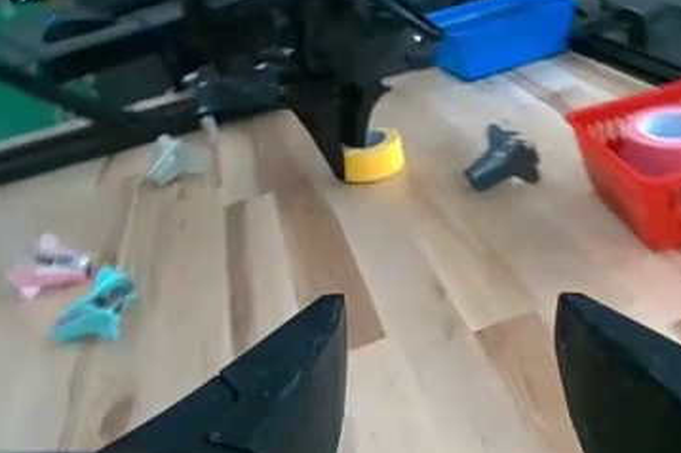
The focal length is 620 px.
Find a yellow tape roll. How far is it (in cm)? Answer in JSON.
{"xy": [375, 162], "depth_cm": 51.1}
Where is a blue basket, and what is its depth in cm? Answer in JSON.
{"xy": [506, 29], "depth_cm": 66.2}
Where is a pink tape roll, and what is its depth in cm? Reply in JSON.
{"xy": [676, 134], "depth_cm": 39.1}
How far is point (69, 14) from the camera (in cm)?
107.7
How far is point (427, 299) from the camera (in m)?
0.370
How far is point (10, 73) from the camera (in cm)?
65.9
